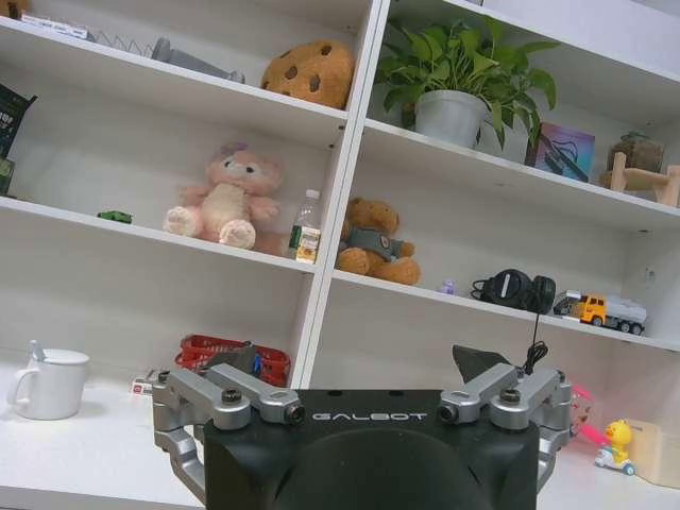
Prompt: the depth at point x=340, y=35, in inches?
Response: 45.3 in

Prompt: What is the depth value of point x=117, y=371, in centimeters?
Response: 98.8 cm

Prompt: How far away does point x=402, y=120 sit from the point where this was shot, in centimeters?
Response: 114.4 cm

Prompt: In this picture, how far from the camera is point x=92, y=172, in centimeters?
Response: 103.2 cm

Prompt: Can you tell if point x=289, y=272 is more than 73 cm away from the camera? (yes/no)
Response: yes

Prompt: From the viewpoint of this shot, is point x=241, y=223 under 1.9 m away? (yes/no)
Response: yes

